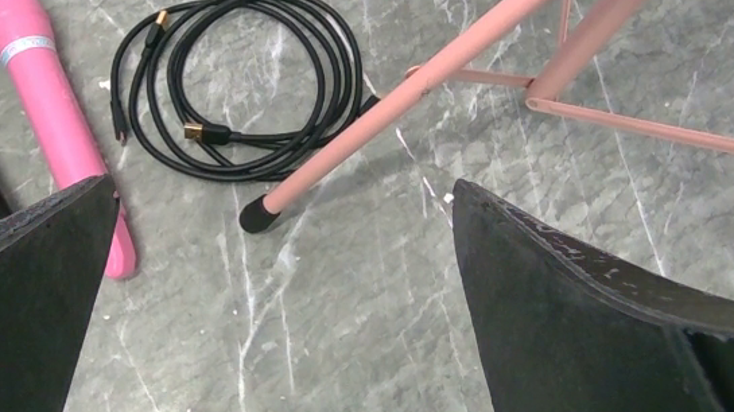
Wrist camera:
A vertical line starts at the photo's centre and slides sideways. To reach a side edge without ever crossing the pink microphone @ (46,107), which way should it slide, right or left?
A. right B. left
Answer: A
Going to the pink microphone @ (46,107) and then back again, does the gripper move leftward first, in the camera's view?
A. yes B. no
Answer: A
